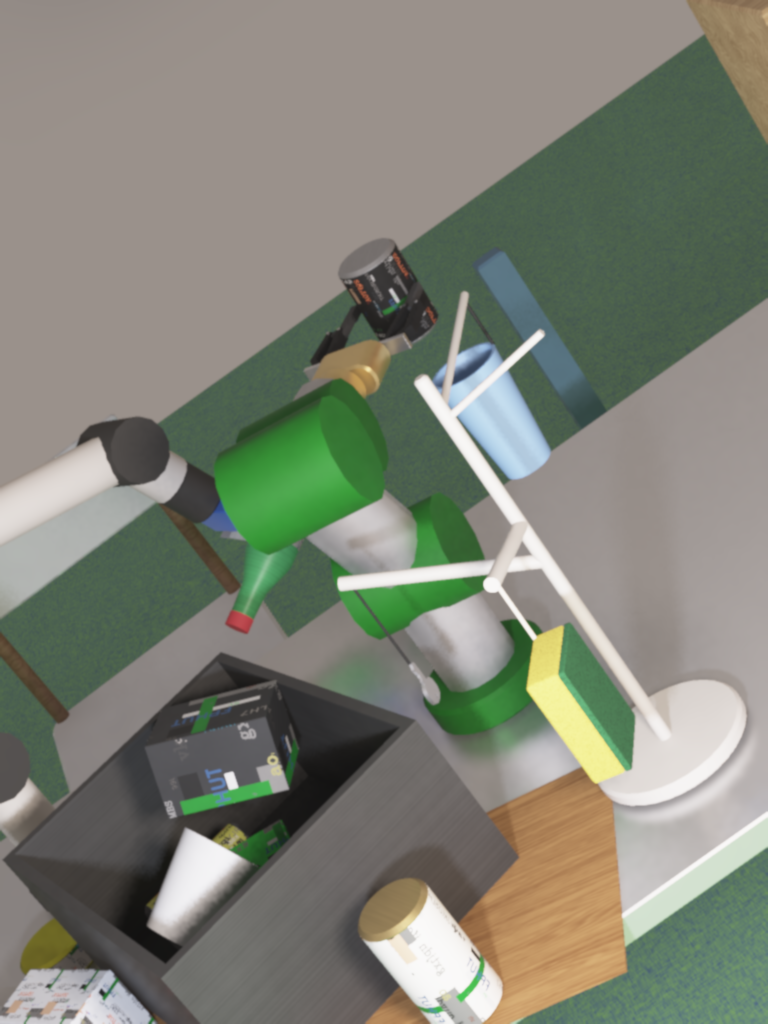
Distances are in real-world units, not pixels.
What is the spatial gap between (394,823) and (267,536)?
0.29 m

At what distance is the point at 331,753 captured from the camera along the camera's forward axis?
74.84 inches

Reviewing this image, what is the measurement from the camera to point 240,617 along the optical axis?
2295 millimetres

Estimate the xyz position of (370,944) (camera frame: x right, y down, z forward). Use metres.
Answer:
(-0.011, 0.339, 1.525)

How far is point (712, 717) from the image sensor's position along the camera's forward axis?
1.69m

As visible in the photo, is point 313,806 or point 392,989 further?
point 313,806

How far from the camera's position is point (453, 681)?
1931 millimetres

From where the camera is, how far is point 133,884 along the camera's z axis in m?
1.96

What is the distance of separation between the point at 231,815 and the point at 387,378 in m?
3.38

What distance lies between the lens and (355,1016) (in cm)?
164.3

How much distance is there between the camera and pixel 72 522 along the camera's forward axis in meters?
3.36

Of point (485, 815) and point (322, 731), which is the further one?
point (322, 731)

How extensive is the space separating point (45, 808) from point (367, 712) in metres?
0.56

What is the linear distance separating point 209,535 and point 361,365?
3127mm

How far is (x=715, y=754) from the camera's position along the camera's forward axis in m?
1.64

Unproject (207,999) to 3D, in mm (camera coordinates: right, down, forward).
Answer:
(-143, 395, 1573)

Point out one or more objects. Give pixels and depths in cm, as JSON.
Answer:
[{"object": "cup", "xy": [496, 412], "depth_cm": 171.7}]

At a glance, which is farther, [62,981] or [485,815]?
[62,981]
